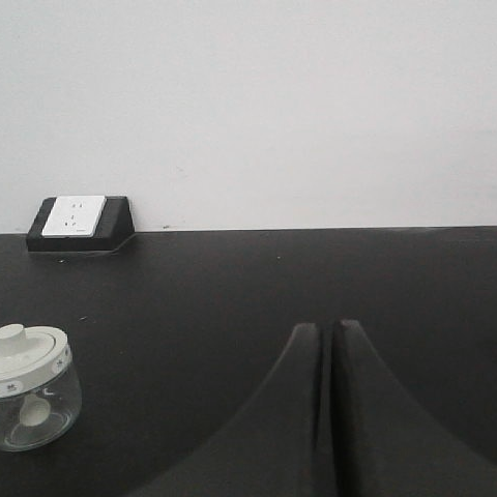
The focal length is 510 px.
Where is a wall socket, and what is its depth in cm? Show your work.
Position in the image: (74, 216)
Edges: (48, 216), (99, 216)
Size in the image = 99 - 48 = 51 px
Actual size ≈ 8.9 cm
Depth = focal length × actual size / size in the image = 510 × 8.9 / 51 = 89.0 cm
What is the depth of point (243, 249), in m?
0.836
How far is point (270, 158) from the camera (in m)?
0.883
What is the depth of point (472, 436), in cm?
43.6
